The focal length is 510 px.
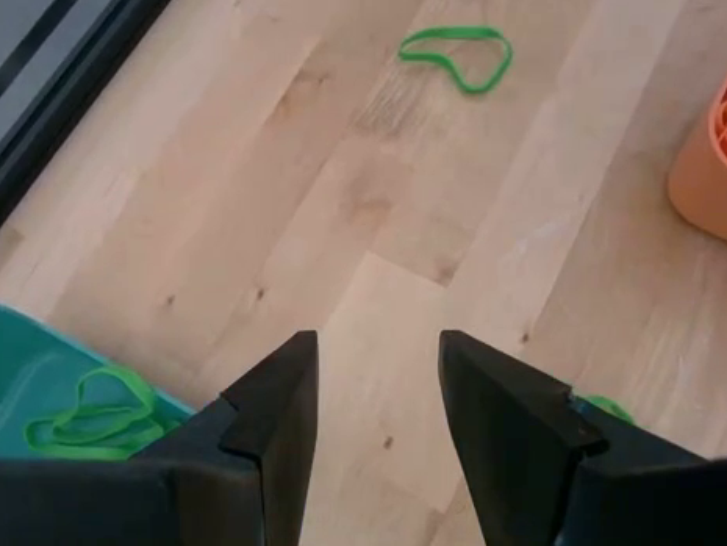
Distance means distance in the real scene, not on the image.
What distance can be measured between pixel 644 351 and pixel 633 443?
8.52 inches

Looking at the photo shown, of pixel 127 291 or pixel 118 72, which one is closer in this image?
pixel 127 291

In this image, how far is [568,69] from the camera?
301 millimetres

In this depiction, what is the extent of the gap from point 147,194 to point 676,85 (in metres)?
0.309

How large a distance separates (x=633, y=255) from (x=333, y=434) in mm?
177

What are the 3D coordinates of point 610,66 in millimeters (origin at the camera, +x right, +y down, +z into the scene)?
(142, -119, 300)

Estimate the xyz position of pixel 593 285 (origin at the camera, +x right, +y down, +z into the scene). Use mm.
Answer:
(116, 6, 263)

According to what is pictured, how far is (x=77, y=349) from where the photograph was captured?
0.237 m

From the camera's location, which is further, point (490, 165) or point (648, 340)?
point (490, 165)

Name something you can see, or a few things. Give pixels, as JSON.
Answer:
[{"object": "green band", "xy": [91, 415]}]

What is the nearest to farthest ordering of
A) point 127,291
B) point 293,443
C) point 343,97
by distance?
point 293,443
point 127,291
point 343,97

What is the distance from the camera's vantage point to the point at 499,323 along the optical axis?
26.0 centimetres

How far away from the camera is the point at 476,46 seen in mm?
309

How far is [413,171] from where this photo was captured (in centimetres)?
28.8

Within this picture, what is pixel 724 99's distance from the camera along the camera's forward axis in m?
0.252

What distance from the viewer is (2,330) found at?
0.233 meters

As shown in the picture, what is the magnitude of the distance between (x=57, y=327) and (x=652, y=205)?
33.1 cm

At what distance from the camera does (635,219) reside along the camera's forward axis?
0.891 ft
